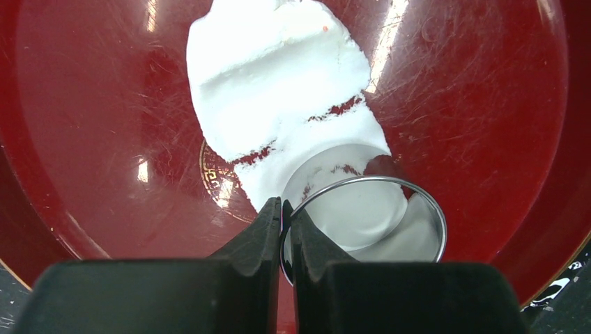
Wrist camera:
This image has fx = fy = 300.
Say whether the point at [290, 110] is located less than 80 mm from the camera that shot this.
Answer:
no
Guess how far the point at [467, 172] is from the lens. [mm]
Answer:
150 mm
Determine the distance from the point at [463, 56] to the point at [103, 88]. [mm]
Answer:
163 mm
